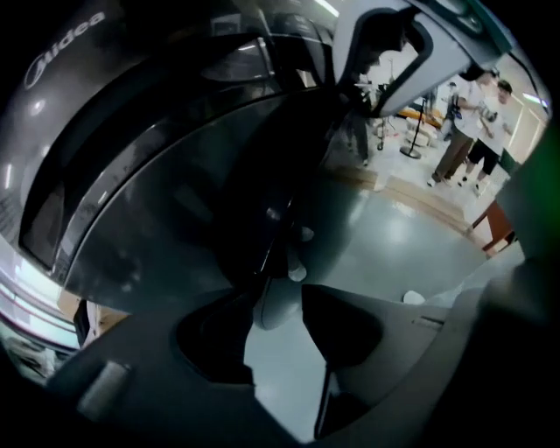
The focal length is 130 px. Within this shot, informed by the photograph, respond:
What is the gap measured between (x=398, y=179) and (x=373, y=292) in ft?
3.886

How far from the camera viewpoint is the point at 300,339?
496mm

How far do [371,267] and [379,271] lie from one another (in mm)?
51

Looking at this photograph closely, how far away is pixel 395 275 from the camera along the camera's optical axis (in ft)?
1.831

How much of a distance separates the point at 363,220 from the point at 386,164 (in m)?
0.489

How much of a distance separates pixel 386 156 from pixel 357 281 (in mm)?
874

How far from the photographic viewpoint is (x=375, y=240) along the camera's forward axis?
0.704 metres

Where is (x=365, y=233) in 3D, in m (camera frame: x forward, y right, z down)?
(0.746, 0.546, 0.066)

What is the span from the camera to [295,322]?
546 mm

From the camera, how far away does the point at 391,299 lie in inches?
19.30

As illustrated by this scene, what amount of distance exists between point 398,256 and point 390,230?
0.612 ft

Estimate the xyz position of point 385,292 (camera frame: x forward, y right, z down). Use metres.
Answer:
(0.524, 0.549, 0.360)

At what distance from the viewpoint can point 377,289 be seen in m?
0.546

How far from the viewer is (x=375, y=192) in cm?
96.4

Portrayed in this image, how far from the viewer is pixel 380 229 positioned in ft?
2.416

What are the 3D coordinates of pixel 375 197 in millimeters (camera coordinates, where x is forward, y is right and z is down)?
(912, 779, -205)

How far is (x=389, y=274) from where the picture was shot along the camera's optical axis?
1.870ft
